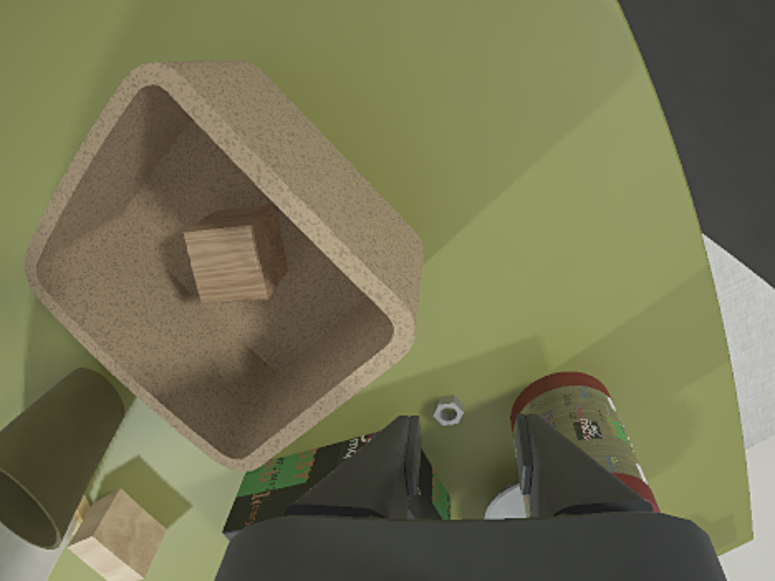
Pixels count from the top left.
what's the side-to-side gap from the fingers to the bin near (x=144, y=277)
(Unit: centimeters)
For the bin near (x=144, y=277): 17 centimeters to the left.

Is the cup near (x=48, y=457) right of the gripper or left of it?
That's left.

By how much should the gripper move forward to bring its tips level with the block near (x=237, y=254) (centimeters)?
Still 9 centimeters.

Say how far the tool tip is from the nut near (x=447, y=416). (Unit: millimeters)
I estimate 169 millimeters.

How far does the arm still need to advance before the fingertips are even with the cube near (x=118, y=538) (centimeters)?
Roughly 9 centimeters ahead of the tips.

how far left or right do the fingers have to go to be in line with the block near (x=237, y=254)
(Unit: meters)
Should be 0.10 meters to the left.

